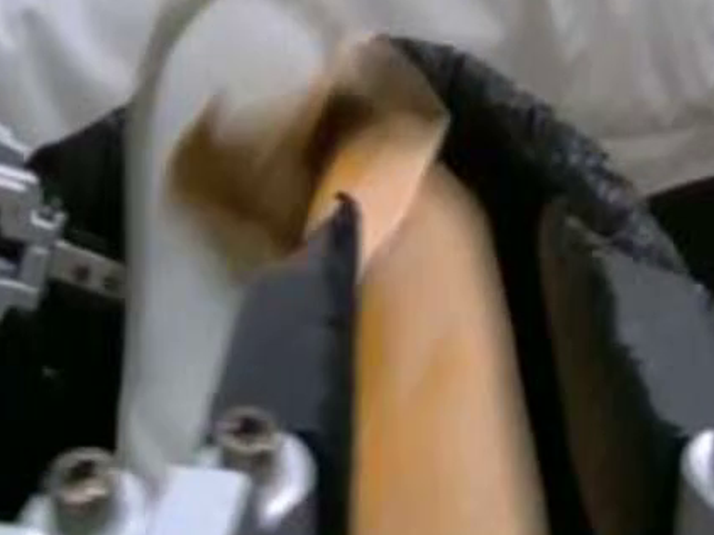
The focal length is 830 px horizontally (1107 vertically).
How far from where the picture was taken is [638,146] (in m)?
0.624

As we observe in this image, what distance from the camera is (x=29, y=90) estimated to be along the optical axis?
0.454m

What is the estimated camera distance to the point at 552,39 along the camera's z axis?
0.563m

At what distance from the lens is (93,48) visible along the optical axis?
1.522 ft

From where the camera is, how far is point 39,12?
44.6cm

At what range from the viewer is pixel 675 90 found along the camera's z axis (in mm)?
611
